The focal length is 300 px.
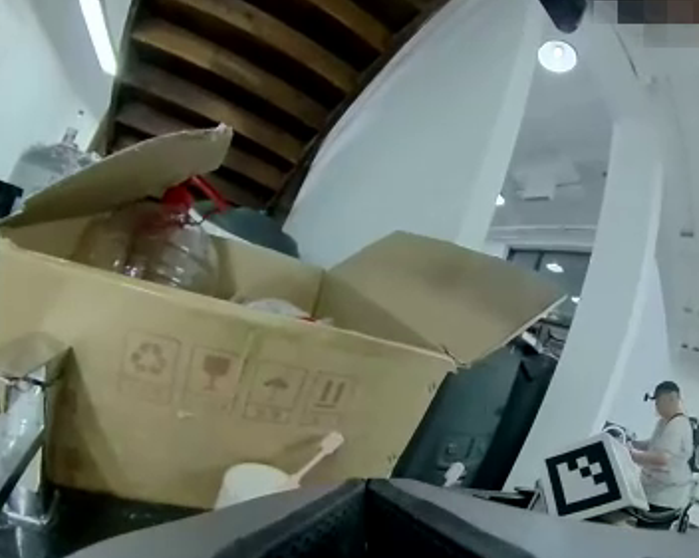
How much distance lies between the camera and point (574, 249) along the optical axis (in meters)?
5.667

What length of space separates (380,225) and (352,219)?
253mm

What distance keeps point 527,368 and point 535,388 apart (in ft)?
0.382

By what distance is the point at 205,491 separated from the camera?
0.270 metres

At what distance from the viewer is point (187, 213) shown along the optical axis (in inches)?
24.30

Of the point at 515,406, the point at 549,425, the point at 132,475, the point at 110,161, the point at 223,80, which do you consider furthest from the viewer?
the point at 223,80

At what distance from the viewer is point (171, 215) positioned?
1.945ft

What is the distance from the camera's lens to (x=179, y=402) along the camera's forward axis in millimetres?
245

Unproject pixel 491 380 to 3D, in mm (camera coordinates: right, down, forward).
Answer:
(522, 360, 981)

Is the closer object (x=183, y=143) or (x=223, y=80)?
(x=183, y=143)

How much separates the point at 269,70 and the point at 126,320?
1.785 metres

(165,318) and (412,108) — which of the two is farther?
(412,108)

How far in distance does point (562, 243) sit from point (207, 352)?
741.7cm

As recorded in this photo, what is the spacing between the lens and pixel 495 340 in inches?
15.58

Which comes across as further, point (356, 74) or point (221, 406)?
point (356, 74)

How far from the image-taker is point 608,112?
3591mm

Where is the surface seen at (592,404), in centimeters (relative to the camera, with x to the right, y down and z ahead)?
(95.3, 45.6, 89.3)

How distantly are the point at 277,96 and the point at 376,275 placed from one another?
1.410 m

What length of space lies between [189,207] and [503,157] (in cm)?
80.9

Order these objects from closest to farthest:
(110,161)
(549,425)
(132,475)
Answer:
(110,161), (132,475), (549,425)

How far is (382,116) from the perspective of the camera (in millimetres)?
1514

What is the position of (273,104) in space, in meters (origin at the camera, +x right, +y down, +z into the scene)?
(-0.426, -0.986, 1.584)

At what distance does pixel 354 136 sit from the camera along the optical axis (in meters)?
1.769
